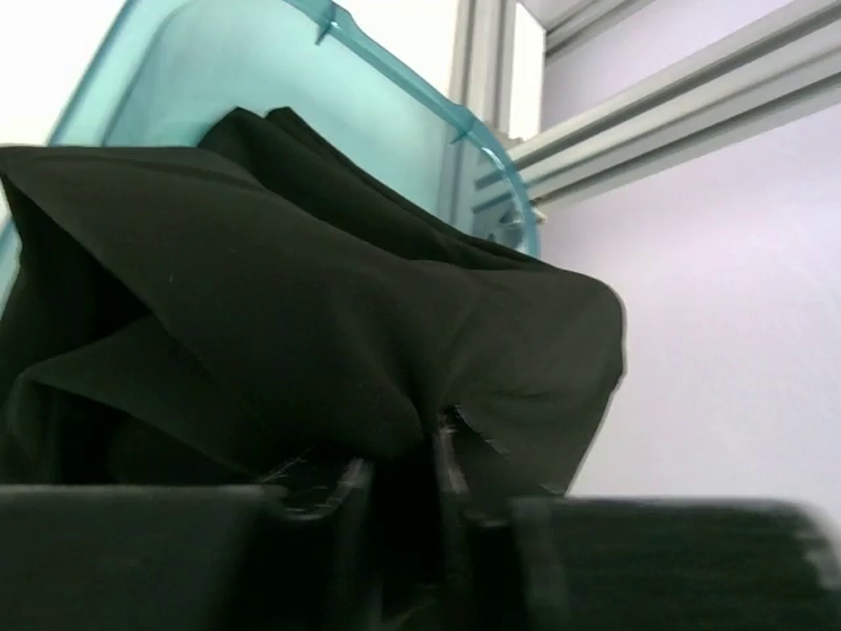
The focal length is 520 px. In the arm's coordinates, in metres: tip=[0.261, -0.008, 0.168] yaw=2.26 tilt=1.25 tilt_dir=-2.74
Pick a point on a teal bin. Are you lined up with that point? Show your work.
Teal bin: at (176, 62)
Spot straight below the gripper: (407, 389)
Offset right in the image: about -0.052 m
Offset up in the image: about 0.156 m
Image right, in the arm's axes = (cos(yaw), sin(yaw)) = (cos(2.26), sin(2.26)) = (-0.636, 0.772)
Image up, in the arm's axes = (-sin(yaw), cos(yaw)) = (-0.772, -0.636)
Move = offset right * image right + offset up * image up = -0.052 * (-0.636, 0.772) + 0.156 * (-0.772, -0.636) = (-0.087, -0.139) m
Target = tip + move = (0.261, -0.008) + (-0.087, -0.139) = (0.174, -0.147) m
Distance to move = sqrt((-0.087)^2 + (-0.139)^2) = 0.164 m
Lined up (within 0.02 m)? 0.164 >= 0.02, so no
